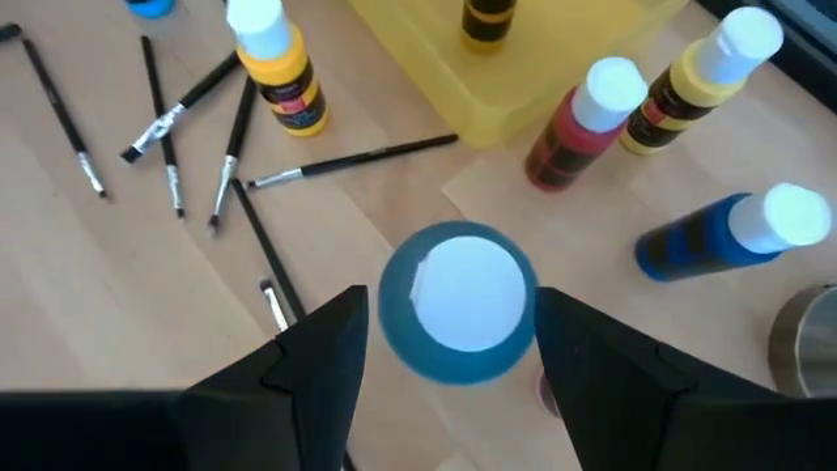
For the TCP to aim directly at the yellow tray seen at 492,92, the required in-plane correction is 41 millimeters to the right and 43 millimeters up.
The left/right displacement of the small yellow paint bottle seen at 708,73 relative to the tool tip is 132 millimeters to the right.
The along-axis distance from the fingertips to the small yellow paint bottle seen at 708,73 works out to 125 millimeters.
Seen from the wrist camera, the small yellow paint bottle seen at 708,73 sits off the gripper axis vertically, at 56 millimeters up.
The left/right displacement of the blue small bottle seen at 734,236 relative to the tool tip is 132 millimeters to the right.
